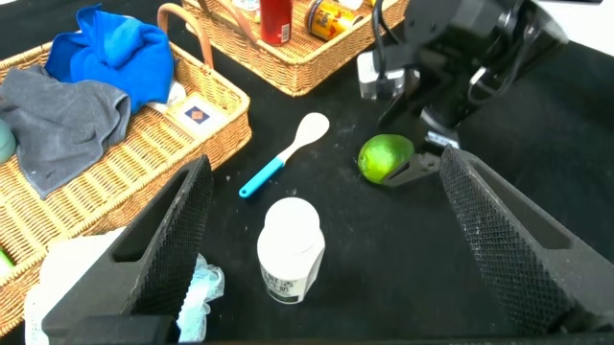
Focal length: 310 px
Between the surface at <508, 178> and the lime at pixel <385, 157>, the distance is 8 inches.
The camera depth at the surface at <605, 236> is 15 inches.
The lime at pixel <385, 157> appears at a camera distance of 15 inches.
Seen from the camera, the surface at <55, 266> lies at a depth of 10 inches.
The camera sees the surface at <508, 178> at a depth of 17 inches.
The vector from the surface at <237, 83> to the surface at <605, 236> has a length of 22 inches.
